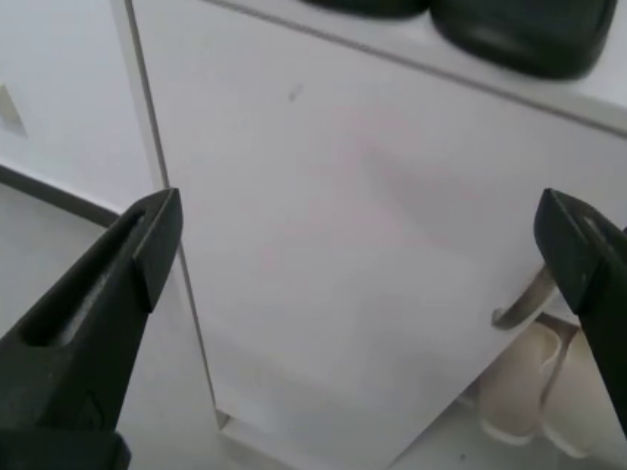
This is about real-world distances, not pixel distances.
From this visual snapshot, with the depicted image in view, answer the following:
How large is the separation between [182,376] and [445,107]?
0.852 metres

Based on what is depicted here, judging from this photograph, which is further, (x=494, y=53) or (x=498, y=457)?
(x=498, y=457)

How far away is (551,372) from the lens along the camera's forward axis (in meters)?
0.606

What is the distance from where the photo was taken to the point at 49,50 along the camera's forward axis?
0.759 metres

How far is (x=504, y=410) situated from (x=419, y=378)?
0.220 meters

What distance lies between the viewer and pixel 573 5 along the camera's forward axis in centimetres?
20.7

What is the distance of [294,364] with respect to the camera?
513mm

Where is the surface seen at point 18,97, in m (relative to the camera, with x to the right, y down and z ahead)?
(-0.535, -0.250, 0.879)

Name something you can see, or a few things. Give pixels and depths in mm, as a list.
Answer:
- pale slippers [539,391]: 591 mm
- closed door [332,216]: 311 mm

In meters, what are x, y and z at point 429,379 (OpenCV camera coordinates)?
(0.102, 0.127, 0.418)

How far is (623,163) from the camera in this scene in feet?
0.695

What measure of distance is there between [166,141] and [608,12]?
256 mm

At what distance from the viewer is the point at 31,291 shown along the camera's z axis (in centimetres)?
100.2

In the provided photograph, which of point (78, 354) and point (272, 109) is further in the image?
point (272, 109)

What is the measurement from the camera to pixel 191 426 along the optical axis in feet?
2.944

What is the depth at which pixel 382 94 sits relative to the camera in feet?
0.762

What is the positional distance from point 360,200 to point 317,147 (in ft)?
0.140

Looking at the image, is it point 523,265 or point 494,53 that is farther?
point 523,265
